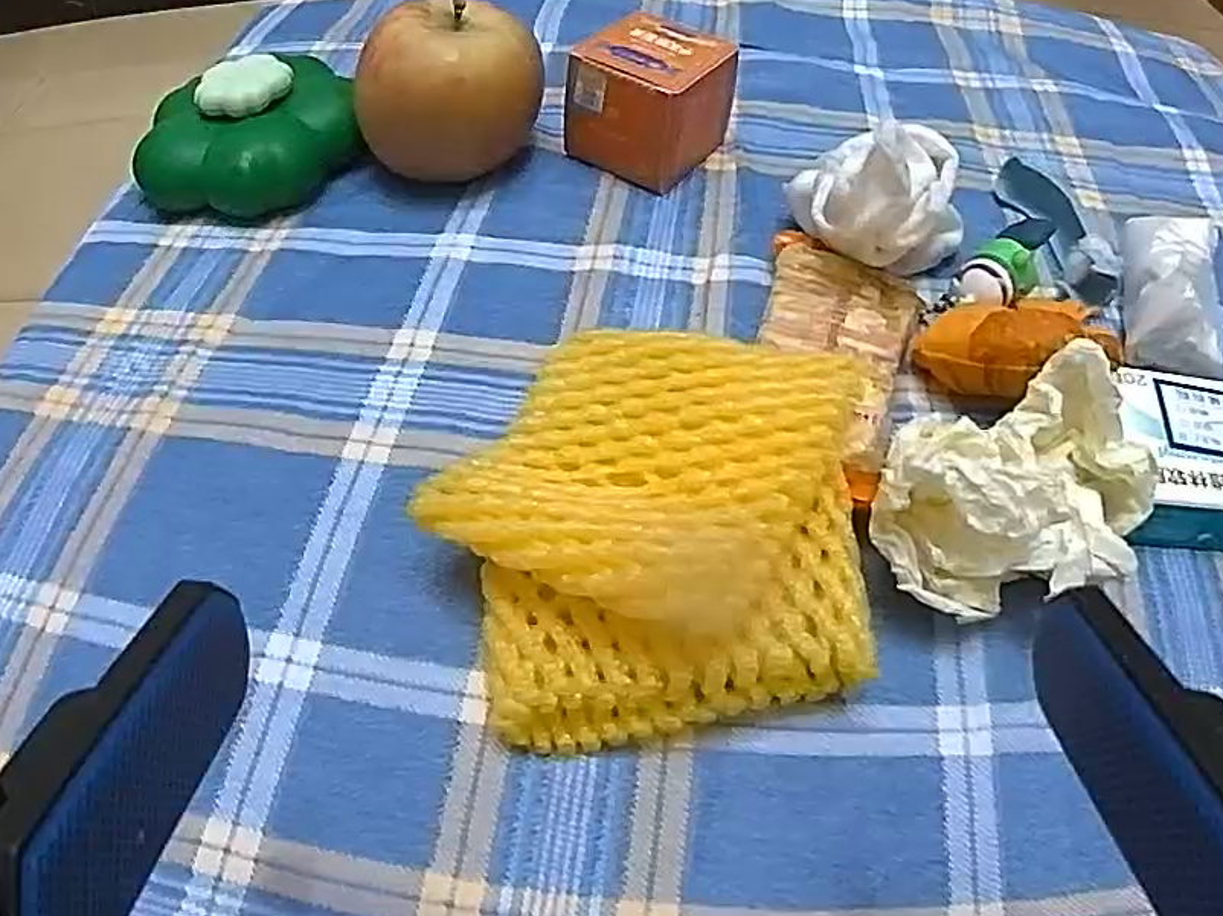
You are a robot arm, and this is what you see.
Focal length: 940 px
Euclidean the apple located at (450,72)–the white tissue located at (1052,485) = 22.1 centimetres
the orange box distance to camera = 30.7 centimetres
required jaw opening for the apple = 6.7 centimetres
